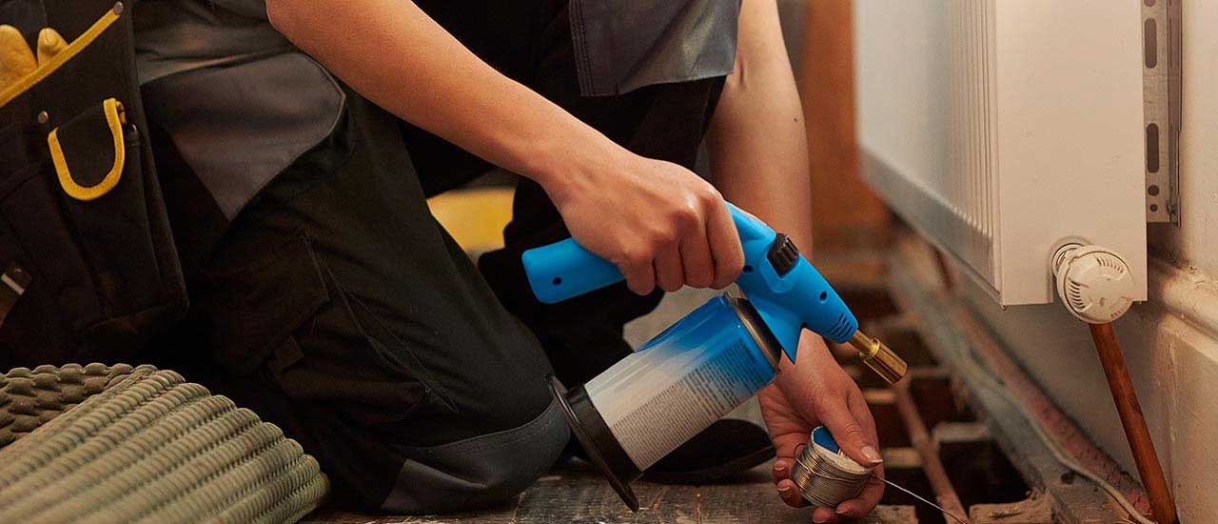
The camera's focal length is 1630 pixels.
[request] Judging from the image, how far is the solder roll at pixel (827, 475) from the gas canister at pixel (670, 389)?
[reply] 13.1 centimetres
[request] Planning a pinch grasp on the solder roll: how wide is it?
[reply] 4.8 centimetres
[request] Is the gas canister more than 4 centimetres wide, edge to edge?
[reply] Yes
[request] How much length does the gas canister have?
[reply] 14.0 centimetres
